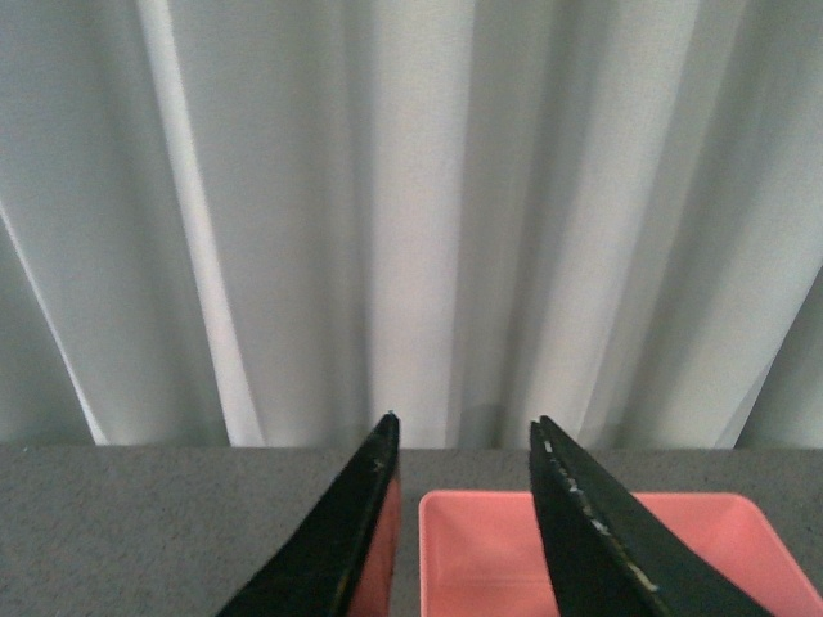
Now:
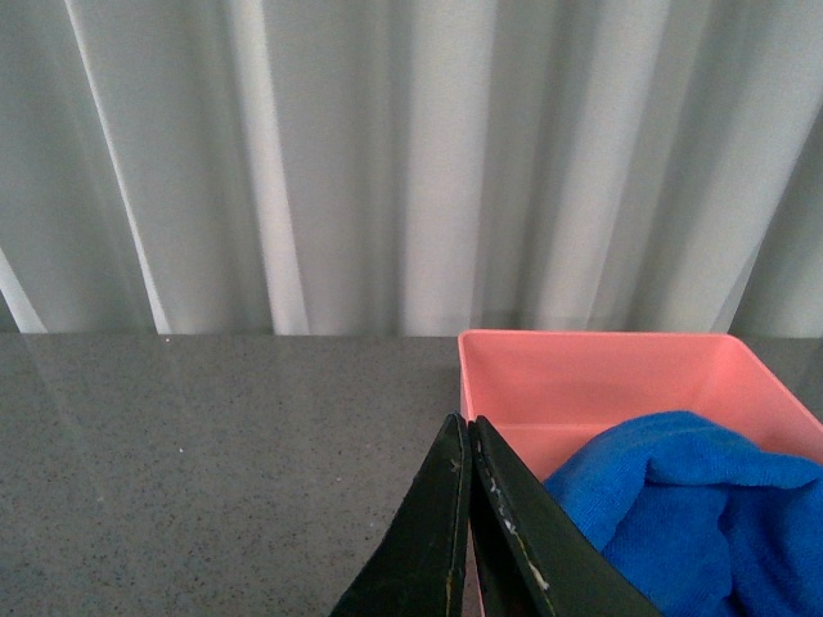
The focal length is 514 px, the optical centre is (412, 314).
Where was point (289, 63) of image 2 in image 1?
[226, 171]
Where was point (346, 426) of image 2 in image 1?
hidden
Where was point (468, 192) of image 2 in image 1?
[440, 303]
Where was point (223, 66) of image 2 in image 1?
[156, 163]
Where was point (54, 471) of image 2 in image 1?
out of view
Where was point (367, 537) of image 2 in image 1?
out of view
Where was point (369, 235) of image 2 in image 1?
[330, 341]
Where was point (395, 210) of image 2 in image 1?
[358, 315]
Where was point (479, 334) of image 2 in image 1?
[445, 496]
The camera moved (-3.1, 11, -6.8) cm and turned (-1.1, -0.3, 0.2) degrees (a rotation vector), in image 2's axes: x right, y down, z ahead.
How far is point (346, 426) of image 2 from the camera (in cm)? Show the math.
In image 1: hidden, so can't triangulate
Estimated depth ≈ 49.2 cm
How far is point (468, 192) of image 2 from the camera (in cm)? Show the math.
In image 1: (440, 303)
Lens distortion: small
Corrected for the turn = (440, 303) rotated by (1.1, 0.3, -0.2) degrees = (443, 293)
Shift in y = 293 - 192 = 101 px
Pixels from centre = 293 - 314 = -21 px
Depth = (focal length × move down - pixels from centre × move ahead) / shift = (514 × 11 - (-21) × (-6.8)) / 101 = (5654 - 142.8) / 101 = 5511.2 / 101 = 54.6 cm
